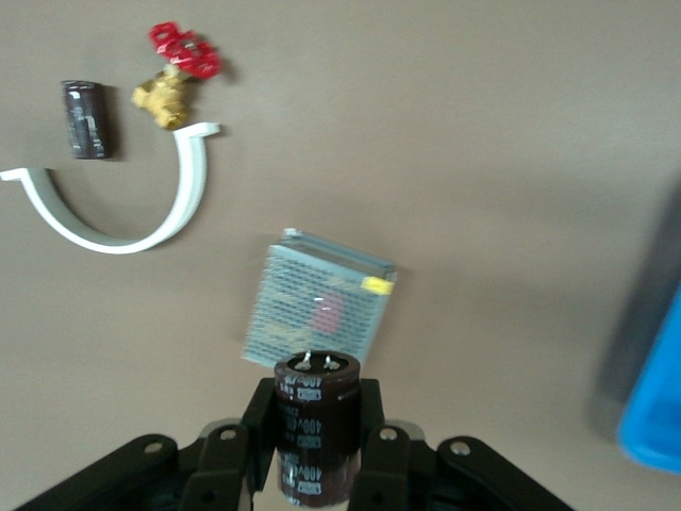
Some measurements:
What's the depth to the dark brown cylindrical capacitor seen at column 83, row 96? 33.1 centimetres
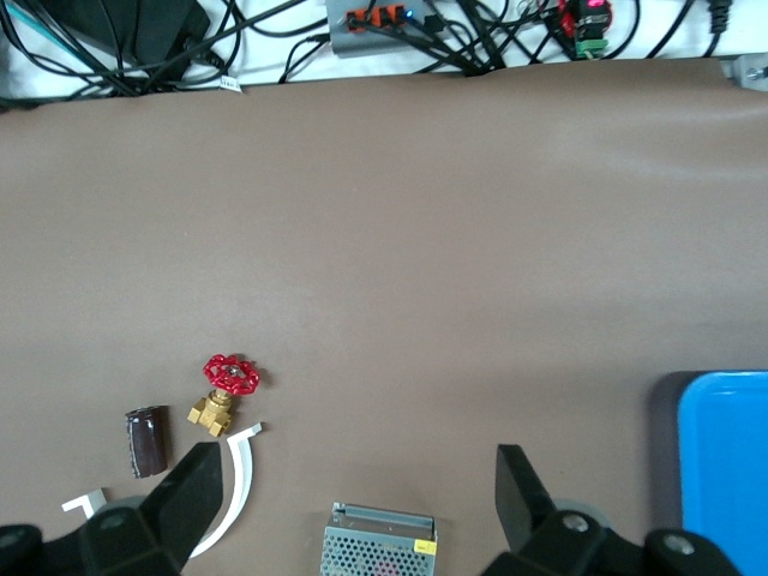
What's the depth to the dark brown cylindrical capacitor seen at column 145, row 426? 43.7 centimetres
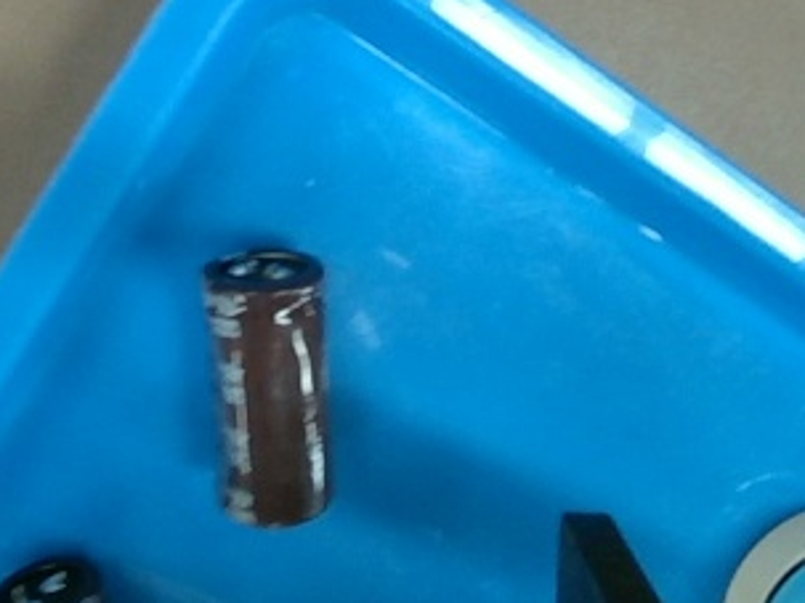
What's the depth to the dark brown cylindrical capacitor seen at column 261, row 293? 23.2 centimetres
